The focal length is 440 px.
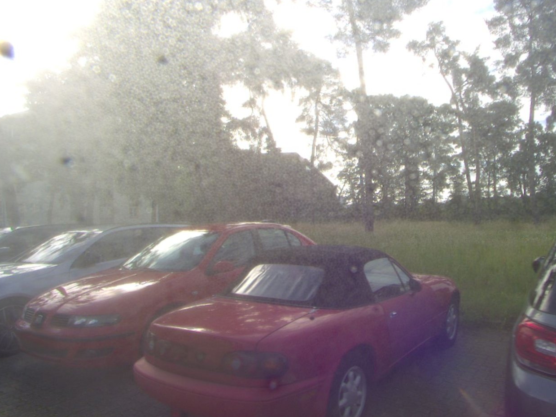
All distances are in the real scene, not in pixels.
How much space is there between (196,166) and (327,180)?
44.8 m

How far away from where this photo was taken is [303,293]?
15.4 ft

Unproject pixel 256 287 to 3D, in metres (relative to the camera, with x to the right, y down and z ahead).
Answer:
(-0.18, 0.68, 3.98)

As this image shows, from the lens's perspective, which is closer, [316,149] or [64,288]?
[64,288]

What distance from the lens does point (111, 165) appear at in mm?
35698

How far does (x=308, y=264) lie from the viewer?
3.66m

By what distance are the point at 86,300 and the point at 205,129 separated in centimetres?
1022

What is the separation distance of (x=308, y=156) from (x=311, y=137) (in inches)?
169

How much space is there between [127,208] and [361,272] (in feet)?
225

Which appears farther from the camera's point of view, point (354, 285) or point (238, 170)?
point (238, 170)

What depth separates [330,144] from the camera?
57905 mm

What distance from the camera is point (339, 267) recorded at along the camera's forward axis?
11.4ft

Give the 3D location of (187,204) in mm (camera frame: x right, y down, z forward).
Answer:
(-6070, -250, 31390)

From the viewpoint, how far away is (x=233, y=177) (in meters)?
16.7

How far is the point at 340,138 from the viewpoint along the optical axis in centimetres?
5566

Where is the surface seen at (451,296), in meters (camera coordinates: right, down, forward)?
(1.85, 0.91, 4.49)

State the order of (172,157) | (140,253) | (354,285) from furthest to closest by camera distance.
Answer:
(172,157), (140,253), (354,285)

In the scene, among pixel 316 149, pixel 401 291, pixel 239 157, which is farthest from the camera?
pixel 316 149

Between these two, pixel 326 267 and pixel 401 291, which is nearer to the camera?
pixel 326 267

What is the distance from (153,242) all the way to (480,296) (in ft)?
15.4

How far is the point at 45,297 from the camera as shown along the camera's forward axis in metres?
4.87

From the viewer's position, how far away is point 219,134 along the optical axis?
58.8 feet

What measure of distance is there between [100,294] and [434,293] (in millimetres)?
3294
